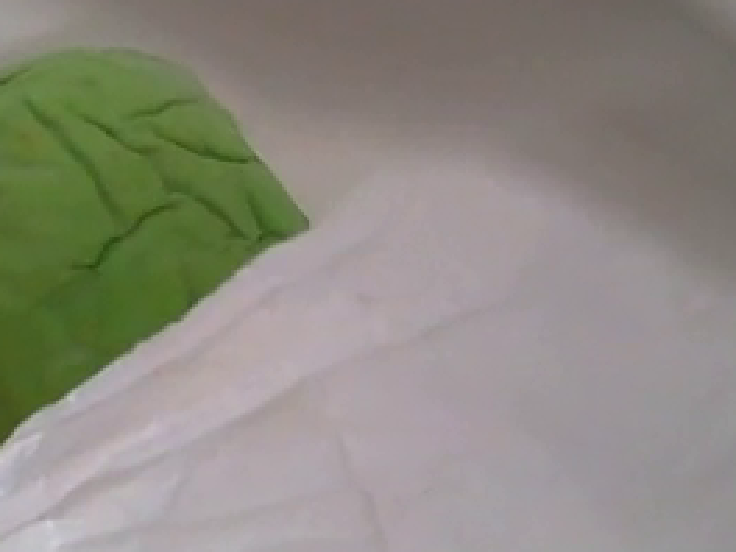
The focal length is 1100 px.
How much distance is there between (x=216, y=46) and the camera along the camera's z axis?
0.832 ft

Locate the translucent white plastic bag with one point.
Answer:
[567, 514]

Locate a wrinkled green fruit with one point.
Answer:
[51, 232]

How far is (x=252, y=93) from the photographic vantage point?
0.26m

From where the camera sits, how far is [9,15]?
0.22 metres

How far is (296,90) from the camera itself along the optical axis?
26.7cm
